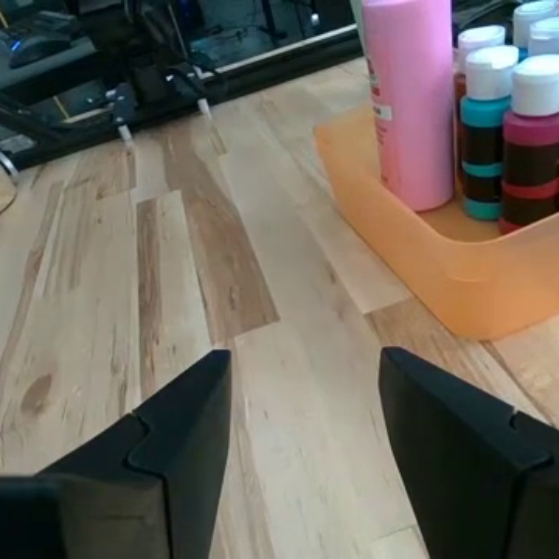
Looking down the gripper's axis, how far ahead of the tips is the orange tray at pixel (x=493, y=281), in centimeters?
10.9 centimeters forward.
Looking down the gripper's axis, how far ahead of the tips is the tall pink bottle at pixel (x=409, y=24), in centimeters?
21.2 centimeters forward.
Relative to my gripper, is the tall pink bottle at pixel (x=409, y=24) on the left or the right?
Right, as far as I can tell.
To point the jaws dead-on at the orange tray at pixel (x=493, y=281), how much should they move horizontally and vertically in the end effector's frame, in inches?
The sideways and vertical offset from the gripper's axis to the orange tray at pixel (x=493, y=281) is 3.5 inches to the right and 0.9 inches down.
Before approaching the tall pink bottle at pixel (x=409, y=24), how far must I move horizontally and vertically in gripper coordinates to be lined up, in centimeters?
The alignment correction needed for the tall pink bottle at pixel (x=409, y=24) in the gripper's own frame is 6.8 centimeters to the right and 9.1 centimeters up.
